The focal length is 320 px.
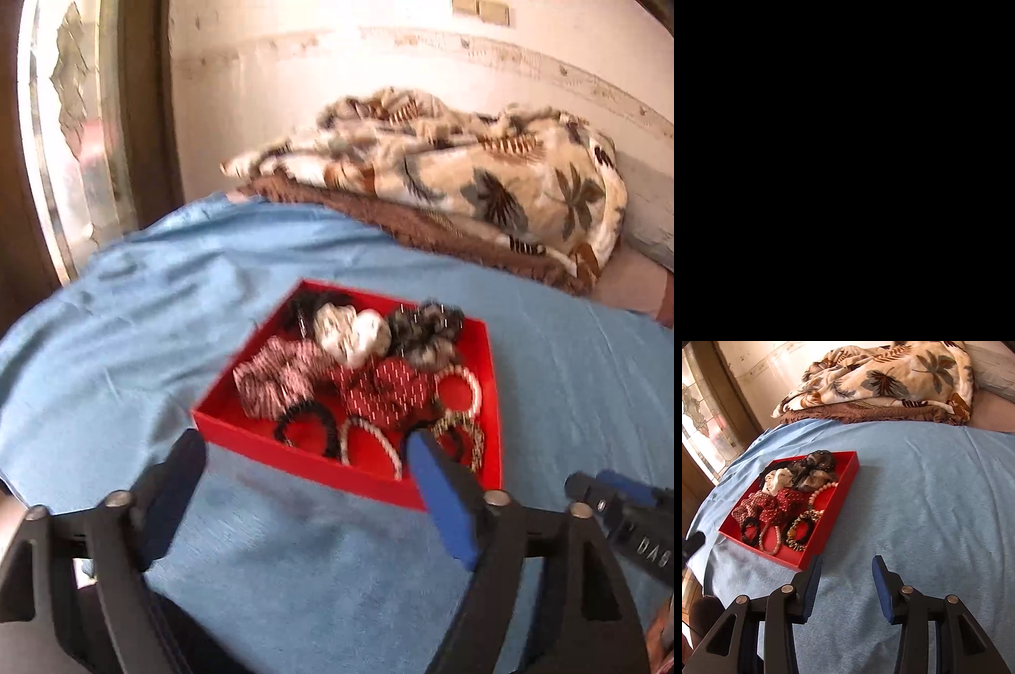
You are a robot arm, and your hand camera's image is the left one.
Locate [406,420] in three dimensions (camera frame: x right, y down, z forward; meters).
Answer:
(0.057, 0.068, 0.251)

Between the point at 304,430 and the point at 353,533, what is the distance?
9.4cm

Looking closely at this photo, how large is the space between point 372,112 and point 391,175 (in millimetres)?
339

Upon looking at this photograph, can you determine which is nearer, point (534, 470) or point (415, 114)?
point (534, 470)

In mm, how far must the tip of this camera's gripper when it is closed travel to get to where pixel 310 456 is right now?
80

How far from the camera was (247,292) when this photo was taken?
426mm

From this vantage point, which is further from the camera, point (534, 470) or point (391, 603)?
point (534, 470)

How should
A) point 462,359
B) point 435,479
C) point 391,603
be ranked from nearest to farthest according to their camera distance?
point 435,479 → point 391,603 → point 462,359

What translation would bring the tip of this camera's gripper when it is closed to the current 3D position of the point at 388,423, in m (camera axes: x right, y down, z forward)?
(0.051, 0.025, 0.101)

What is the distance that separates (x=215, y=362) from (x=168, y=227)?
17.45 inches

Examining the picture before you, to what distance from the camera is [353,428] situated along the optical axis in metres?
0.26

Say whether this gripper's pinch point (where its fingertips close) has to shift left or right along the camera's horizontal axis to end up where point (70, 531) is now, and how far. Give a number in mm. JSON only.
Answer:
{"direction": "left", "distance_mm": 59}

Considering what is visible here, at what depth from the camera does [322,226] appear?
1.999ft

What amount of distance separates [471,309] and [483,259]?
203 mm

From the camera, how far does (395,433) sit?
0.828 ft

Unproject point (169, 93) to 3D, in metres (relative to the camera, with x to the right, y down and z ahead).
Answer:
(-0.578, -0.900, 0.783)

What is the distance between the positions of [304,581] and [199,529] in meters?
0.08

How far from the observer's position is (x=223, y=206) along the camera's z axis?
2.177 feet

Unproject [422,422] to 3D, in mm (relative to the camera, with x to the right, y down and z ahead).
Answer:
(73, 71, 256)

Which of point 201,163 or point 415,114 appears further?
point 201,163

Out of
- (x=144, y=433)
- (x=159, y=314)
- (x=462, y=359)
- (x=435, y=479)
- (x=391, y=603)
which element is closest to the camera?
(x=435, y=479)

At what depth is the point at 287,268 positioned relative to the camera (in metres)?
0.48

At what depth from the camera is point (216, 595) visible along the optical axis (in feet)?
0.47

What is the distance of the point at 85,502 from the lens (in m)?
0.17

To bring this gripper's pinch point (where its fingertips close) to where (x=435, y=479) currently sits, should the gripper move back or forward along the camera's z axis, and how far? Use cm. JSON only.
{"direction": "back", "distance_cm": 4.1}

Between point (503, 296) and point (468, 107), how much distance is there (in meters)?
0.60

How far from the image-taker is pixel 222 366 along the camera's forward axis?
0.30m
